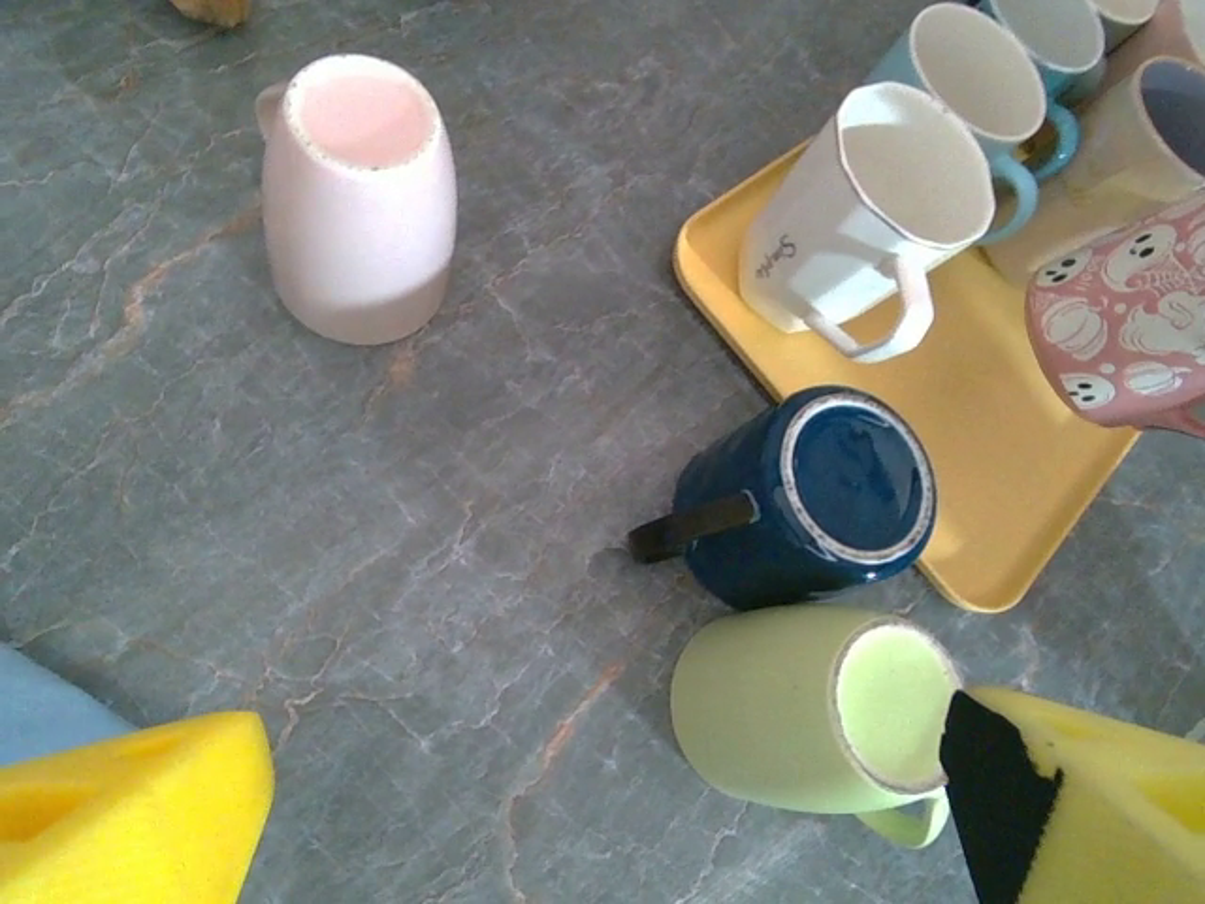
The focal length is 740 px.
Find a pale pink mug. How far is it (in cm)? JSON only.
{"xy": [358, 198], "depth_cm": 25.7}
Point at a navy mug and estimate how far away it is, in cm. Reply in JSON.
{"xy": [821, 501], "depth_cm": 28.7}
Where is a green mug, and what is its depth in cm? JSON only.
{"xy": [791, 716], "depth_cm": 25.3}
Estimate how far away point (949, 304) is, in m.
0.457
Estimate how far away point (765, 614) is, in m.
0.302
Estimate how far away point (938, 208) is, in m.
0.342
